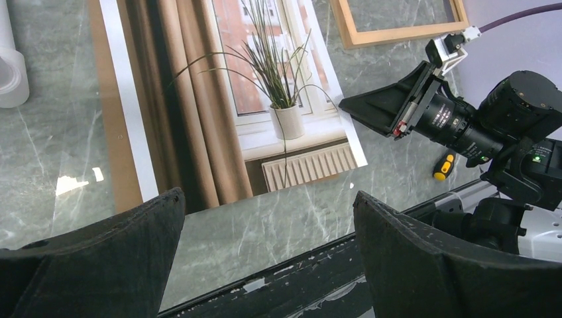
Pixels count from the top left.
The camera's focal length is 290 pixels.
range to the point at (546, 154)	33.7 centimetres.
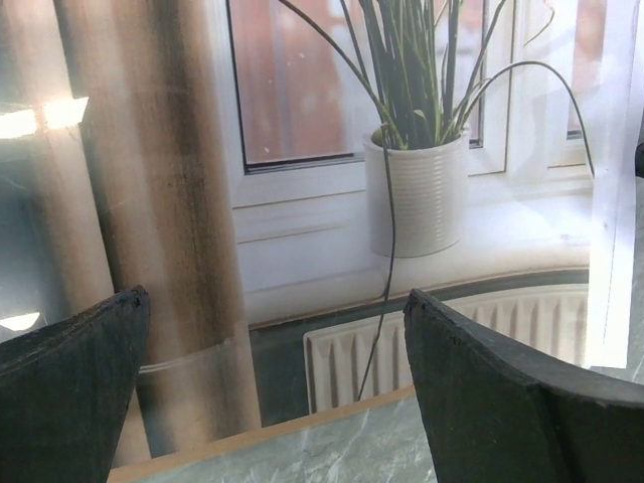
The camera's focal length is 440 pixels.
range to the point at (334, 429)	20.0 centimetres.
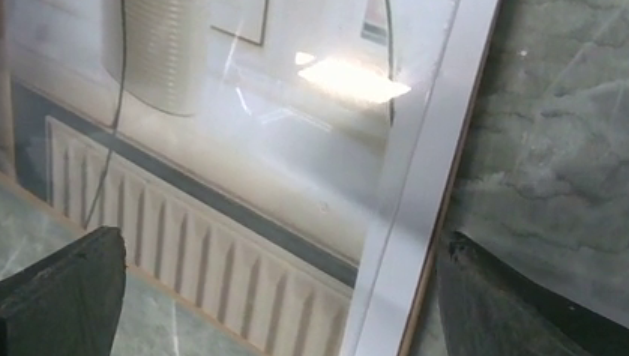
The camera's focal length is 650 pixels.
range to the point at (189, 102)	18.9 centimetres.
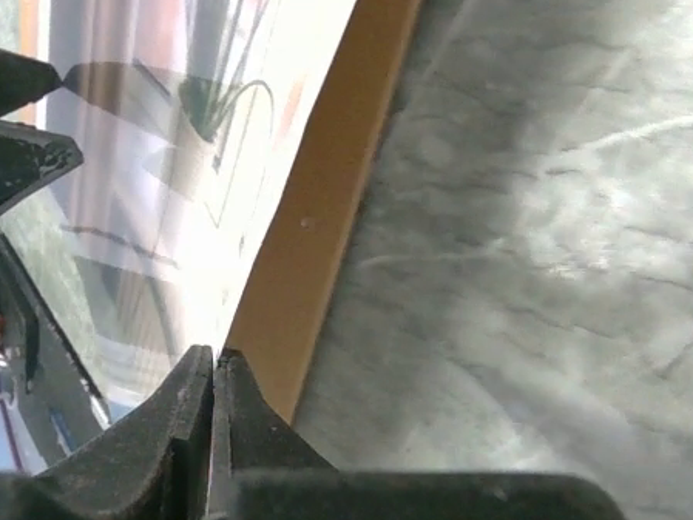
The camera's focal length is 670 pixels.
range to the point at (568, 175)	13.1 centimetres.
